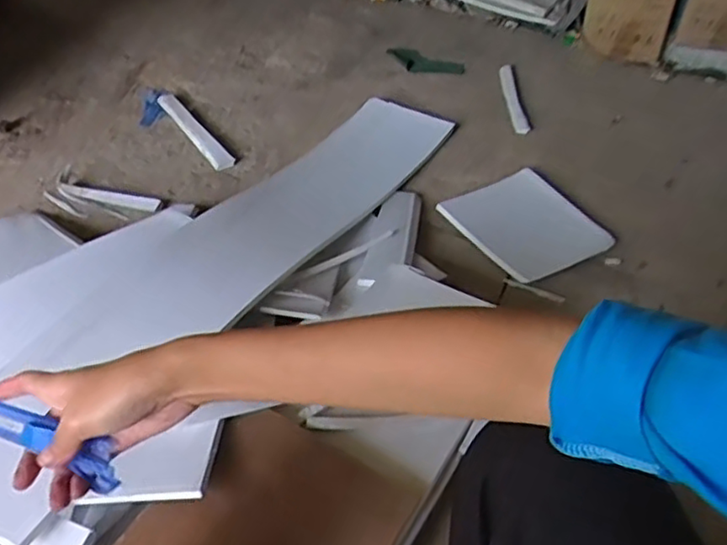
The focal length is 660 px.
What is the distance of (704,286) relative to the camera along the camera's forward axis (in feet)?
3.661

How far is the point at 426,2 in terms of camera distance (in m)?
1.868

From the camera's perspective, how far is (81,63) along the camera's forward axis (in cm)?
148.4

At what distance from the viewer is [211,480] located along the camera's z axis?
0.679m

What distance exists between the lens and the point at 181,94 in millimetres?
1425

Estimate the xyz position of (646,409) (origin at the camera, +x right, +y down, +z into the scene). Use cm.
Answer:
(12.6, 6.1, 29.0)

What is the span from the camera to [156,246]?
1035 mm

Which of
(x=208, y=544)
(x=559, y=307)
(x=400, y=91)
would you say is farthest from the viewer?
(x=400, y=91)

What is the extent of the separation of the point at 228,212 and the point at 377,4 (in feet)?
3.738

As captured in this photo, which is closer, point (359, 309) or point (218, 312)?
point (359, 309)

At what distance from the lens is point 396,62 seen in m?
1.560

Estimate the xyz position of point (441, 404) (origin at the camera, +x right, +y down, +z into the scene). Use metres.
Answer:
(0.044, 0.074, 0.371)

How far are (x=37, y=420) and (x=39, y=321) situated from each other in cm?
60.3

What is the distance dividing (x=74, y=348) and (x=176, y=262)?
195mm

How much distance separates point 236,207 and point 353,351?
0.772 metres

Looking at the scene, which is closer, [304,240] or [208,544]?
[208,544]

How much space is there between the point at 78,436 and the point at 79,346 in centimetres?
67.2

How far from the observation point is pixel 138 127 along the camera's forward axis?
1318mm

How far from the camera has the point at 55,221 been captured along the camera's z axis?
1107 millimetres

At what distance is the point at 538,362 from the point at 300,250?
2.925 feet

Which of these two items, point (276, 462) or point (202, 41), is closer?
point (276, 462)

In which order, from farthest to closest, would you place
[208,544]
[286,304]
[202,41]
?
1. [202,41]
2. [286,304]
3. [208,544]

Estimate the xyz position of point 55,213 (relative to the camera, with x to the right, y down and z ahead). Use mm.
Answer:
(-514, -99, 1124)
